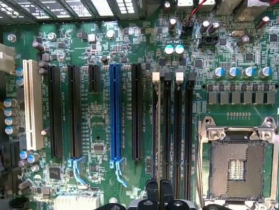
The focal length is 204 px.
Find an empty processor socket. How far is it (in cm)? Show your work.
Pixel: (237, 167)
Opposite edges: (236, 199), (238, 140)
Span in the image = √((238 - 236)² + (199 - 140)²) = 59 px
Real span ≈ 5.8 cm
Depth = focal length · real span / span in the image = 204 · 5.8 / 59 = 20.1 cm
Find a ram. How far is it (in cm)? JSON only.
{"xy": [156, 129], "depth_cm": 19.7}
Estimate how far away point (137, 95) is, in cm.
19.1
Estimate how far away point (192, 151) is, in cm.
19.6
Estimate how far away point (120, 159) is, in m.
0.20
